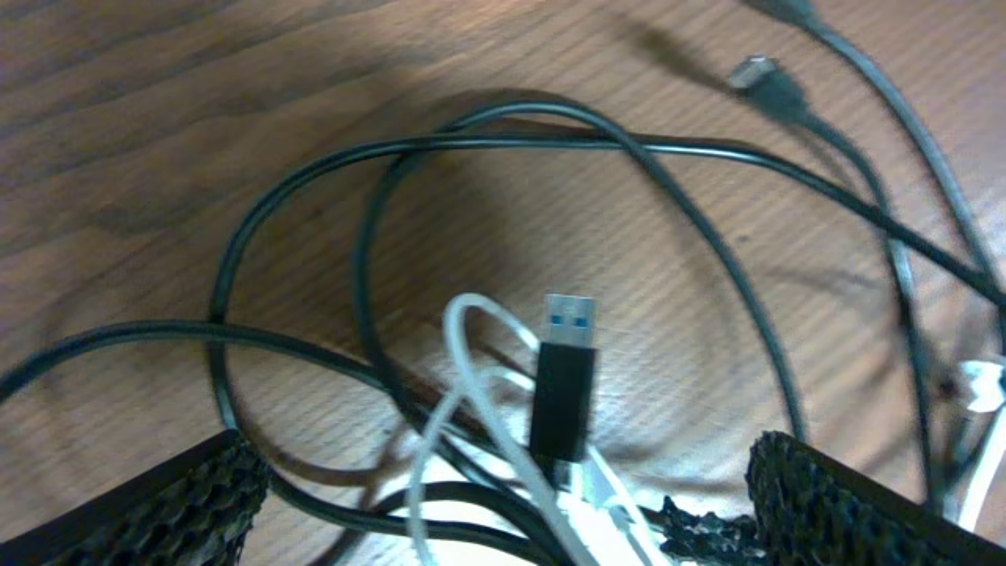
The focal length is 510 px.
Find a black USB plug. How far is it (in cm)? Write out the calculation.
Position in the image: (563, 384)
Endpoints: (536, 387), (589, 393)
Span in pixels = √((589 - 536)² + (393 - 387)²) = 53 px
Real span ≈ 1.3 cm
Depth = focal length · real span / span in pixels = 510 · 1.3 / 53 = 12.5 cm
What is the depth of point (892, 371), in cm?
18.8
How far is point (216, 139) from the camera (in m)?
0.137
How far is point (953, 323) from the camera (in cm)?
19.3
